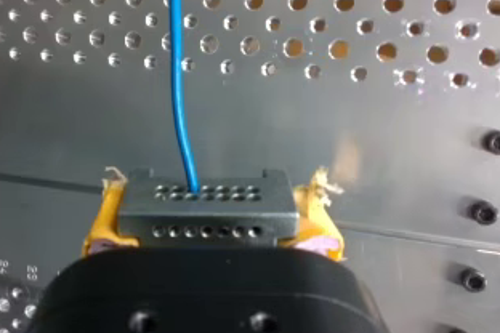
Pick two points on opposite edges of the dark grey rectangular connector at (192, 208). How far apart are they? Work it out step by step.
Real span ≈ 4.5 cm
Edge pixels: (120, 208), (294, 208)
Span in pixels = 294 - 120 = 174 px
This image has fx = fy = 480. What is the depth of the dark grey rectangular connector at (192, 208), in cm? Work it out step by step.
Depth = focal length · real span / span in pixels = 480 · 4.5 / 174 = 12.4 cm
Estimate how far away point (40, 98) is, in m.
0.269
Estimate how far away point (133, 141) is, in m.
0.256
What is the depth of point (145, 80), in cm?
24.9
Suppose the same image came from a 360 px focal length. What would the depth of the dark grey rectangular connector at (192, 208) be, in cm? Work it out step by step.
Depth = focal length · real span / span in pixels = 360 · 4.5 / 174 = 9.3 cm
